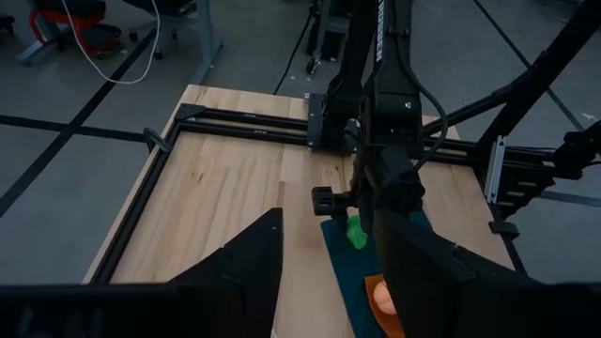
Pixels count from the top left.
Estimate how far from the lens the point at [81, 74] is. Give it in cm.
220.5cm.

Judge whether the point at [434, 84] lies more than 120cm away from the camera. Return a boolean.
True

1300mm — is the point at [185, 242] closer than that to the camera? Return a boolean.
True

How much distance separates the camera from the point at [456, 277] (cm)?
6.0cm.

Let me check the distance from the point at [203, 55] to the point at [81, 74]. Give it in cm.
88.4cm.

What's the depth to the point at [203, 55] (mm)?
2357mm.

